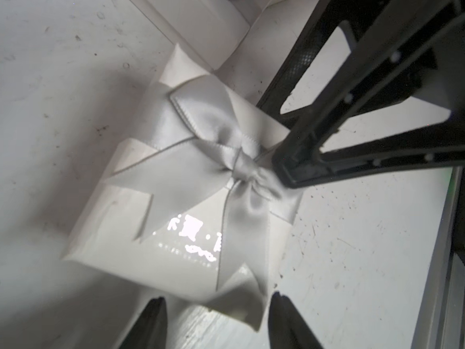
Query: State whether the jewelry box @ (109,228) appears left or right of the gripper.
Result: Left, no doubt.
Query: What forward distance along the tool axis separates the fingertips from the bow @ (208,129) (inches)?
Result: 0.9 inches in the pointing direction.
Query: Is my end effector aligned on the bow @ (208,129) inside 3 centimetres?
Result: nope
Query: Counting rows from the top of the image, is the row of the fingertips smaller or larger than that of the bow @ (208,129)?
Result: The row number is larger for the fingertips.
